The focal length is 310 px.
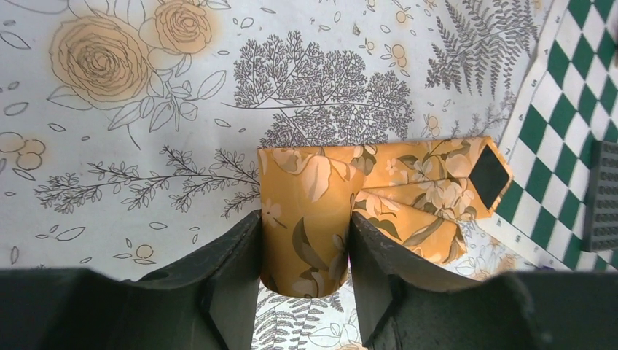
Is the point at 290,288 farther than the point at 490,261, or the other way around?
the point at 490,261

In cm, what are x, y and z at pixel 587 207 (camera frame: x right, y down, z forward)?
(32.2, 3.4, 36.1)

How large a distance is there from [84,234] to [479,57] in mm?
301

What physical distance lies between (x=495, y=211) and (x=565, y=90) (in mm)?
160

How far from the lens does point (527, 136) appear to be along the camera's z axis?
297 mm

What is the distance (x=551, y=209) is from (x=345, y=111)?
0.272 m

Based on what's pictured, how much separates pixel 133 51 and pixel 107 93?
0.93 inches

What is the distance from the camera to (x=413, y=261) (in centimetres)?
8.6

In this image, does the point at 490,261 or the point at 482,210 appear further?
the point at 490,261

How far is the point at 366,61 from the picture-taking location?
20.9 cm

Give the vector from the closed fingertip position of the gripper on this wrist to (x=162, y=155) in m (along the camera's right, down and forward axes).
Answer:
(-0.072, -0.030, 0.008)

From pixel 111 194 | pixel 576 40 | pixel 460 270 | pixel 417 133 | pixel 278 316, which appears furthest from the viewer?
pixel 576 40

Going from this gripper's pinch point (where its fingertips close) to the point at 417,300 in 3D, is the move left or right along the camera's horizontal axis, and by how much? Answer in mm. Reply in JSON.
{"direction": "right", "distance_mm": 21}

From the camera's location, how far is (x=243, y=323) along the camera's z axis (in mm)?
101

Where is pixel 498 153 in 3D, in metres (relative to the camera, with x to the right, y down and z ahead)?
(0.160, -0.021, 0.265)

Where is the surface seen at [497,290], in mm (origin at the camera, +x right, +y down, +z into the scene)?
(23, 14, 38)

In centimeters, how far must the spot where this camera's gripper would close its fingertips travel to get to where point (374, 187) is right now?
7.9

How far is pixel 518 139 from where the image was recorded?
29.1 centimetres

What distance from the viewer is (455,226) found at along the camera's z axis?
0.250 m

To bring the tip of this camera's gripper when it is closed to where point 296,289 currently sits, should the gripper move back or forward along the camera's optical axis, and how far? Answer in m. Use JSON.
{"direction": "back", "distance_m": 0.026}

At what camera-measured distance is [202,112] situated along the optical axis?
164mm

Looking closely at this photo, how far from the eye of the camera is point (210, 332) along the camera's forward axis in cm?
7.0

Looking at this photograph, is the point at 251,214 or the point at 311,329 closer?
the point at 251,214

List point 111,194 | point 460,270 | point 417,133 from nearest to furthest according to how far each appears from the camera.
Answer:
point 111,194 → point 417,133 → point 460,270

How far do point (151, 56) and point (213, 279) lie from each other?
128 mm

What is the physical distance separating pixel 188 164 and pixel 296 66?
8.4 cm

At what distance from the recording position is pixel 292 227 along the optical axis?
119mm
